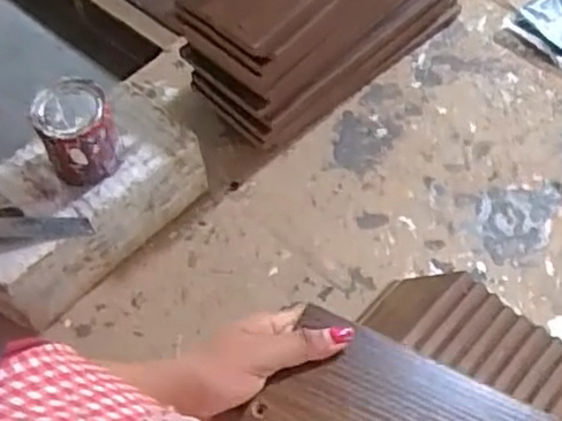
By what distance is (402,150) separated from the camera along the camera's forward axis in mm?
812

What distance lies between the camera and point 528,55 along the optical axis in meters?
0.891

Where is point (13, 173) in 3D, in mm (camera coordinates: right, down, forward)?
(-244, -34, 681)

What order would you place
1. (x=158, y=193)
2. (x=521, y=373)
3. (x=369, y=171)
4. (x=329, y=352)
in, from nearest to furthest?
(x=329, y=352), (x=521, y=373), (x=158, y=193), (x=369, y=171)

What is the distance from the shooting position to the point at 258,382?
467mm

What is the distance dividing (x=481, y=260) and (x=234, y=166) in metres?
0.275

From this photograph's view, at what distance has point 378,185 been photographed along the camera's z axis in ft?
2.606

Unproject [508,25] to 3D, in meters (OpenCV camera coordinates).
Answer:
(0.275, -0.224, 0.903)

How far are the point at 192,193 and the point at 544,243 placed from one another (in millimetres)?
361

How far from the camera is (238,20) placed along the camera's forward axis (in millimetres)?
664

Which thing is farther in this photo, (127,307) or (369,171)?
(369,171)

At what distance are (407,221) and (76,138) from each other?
0.339 m

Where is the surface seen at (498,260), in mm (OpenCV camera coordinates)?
(215, 50, 738)

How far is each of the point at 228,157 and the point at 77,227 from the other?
0.205m

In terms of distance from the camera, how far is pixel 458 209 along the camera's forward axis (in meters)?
0.777

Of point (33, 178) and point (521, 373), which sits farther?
point (33, 178)

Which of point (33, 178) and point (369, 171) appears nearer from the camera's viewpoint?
point (33, 178)

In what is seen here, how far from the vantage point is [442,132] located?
0.827m

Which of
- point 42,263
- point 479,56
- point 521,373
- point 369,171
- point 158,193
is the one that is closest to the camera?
point 521,373

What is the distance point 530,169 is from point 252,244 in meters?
0.307

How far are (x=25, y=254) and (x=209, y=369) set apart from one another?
253 millimetres

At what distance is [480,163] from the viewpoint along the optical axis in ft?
2.648

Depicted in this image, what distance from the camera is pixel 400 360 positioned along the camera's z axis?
486 millimetres
